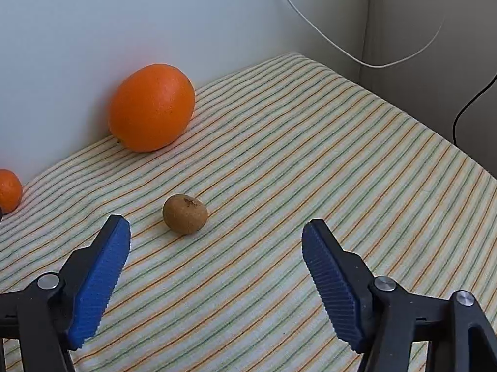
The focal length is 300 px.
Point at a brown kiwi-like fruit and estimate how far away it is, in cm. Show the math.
Position in the image: (185, 214)
Edges: (166, 202), (202, 226)
Apparent size = sqrt((202 - 166)^2 + (226 - 202)^2) = 43 px
True size: about 2.7 cm
Distance = focal length * true size / apparent size = 300 * 2.7 / 43 = 18.8 cm
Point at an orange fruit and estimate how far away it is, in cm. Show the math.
Position in the image: (152, 107)
Edges: (119, 140), (184, 75)
Apparent size = sqrt((184 - 119)^2 + (140 - 75)^2) = 92 px
True size: about 7.2 cm
Distance = focal length * true size / apparent size = 300 * 7.2 / 92 = 23.5 cm
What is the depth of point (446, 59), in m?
0.283
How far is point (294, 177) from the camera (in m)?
0.204
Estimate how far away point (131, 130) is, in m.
0.222
